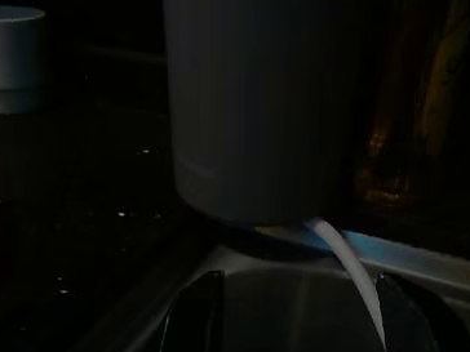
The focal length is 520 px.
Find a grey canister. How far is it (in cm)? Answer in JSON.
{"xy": [260, 50], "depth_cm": 27.4}
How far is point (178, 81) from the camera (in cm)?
31.0
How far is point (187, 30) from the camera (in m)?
0.29
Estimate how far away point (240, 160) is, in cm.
30.8
